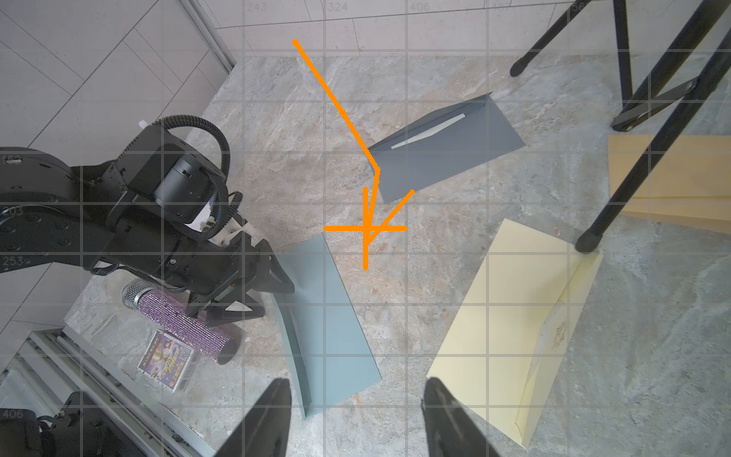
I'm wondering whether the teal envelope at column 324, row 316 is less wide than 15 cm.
Yes

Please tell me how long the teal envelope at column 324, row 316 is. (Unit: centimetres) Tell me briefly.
close to 22.3 cm

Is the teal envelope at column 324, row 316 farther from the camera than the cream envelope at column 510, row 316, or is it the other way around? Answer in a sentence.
The teal envelope is the more distant one.

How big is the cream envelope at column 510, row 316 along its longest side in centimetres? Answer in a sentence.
It's about 22.1 cm long.

